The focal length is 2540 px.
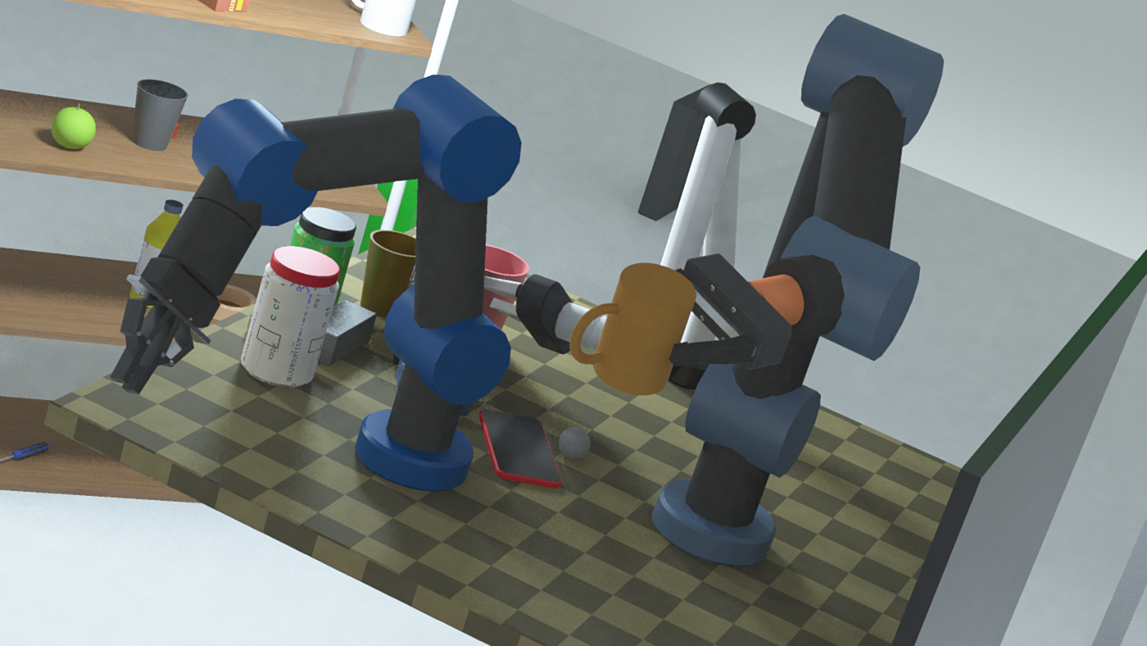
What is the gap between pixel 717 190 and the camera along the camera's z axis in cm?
300.7

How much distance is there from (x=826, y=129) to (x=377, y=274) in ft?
2.293

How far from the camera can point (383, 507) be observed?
104.69 inches

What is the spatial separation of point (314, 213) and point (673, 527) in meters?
0.613

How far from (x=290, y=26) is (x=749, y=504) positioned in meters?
1.494

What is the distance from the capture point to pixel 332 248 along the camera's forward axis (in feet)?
9.905

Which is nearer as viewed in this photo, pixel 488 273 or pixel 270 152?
pixel 270 152

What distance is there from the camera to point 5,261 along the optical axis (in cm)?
423.2

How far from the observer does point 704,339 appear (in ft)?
10.430

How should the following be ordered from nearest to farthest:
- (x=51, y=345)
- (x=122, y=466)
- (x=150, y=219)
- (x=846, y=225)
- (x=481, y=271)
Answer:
1. (x=846, y=225)
2. (x=481, y=271)
3. (x=122, y=466)
4. (x=51, y=345)
5. (x=150, y=219)

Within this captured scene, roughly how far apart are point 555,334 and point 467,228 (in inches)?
15.49

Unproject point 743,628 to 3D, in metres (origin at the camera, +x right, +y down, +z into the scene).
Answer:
(0.177, 0.318, 2.650)

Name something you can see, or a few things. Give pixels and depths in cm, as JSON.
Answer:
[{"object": "ball", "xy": [574, 443], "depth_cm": 288.3}, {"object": "cup", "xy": [387, 270], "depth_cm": 308.4}]

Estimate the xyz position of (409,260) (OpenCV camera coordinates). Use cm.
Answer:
(-19.9, -7.6, 307.9)

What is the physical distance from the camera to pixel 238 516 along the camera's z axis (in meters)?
2.600

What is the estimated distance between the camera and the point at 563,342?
3011 millimetres

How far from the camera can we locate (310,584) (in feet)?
13.645

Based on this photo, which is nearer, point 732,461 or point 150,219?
point 732,461
